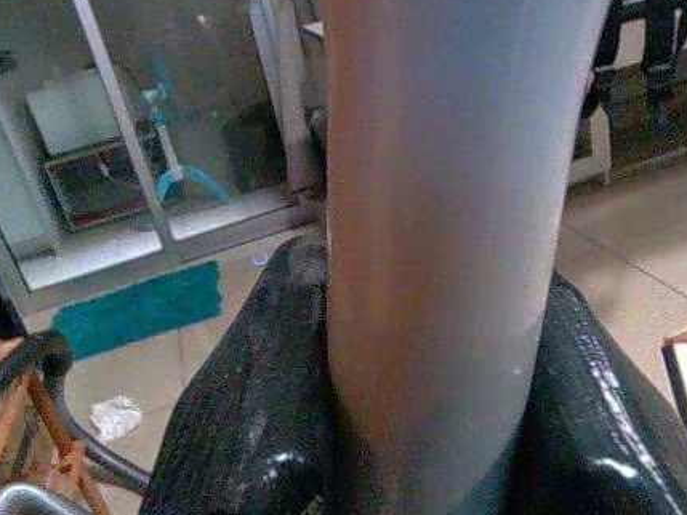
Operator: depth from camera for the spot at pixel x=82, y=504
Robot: approximately 91.0 cm
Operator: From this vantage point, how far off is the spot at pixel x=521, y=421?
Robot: approximately 6.5 cm
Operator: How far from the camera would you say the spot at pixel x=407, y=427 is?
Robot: approximately 6.2 cm
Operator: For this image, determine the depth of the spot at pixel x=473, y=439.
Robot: approximately 6.3 cm
